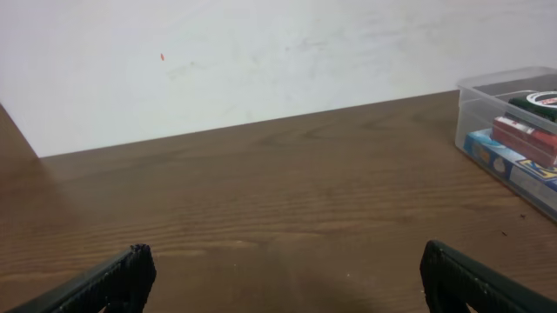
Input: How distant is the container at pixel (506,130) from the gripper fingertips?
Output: 39.0 centimetres.
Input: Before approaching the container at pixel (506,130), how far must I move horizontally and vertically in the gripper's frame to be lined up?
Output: Right: 28.5 centimetres and down: 5.4 centimetres.
